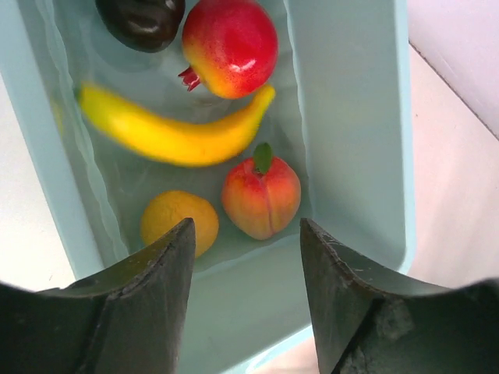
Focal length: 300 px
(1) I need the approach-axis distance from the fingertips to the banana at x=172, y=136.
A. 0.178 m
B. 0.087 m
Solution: B. 0.087 m
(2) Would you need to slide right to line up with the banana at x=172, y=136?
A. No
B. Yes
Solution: A. No
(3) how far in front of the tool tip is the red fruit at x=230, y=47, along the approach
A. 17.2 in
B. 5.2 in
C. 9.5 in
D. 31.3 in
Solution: B. 5.2 in
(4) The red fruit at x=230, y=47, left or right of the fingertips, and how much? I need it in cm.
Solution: left 1.2 cm
